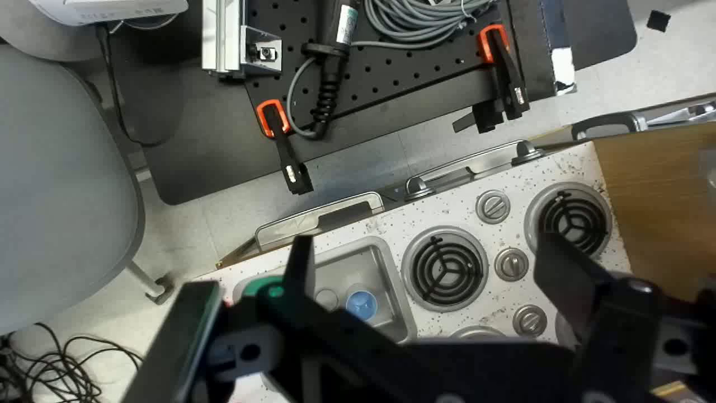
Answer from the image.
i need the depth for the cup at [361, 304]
Looks like 0.696 m.
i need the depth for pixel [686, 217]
Looks like 0.482 m.
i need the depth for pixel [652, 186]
Looks like 0.522 m.
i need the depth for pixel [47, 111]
Looks like 0.708 m.
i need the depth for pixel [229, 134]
Looks like 0.485 m.
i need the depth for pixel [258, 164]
Looks like 0.487 m.
